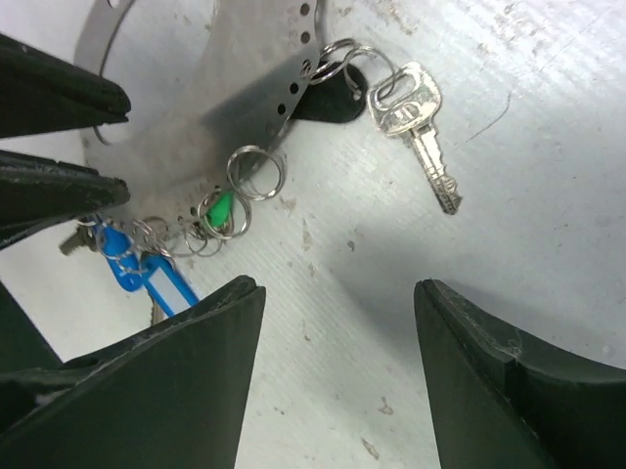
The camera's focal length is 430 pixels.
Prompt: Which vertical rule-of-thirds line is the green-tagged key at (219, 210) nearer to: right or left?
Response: Left

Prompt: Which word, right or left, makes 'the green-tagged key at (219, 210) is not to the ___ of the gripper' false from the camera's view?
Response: Left

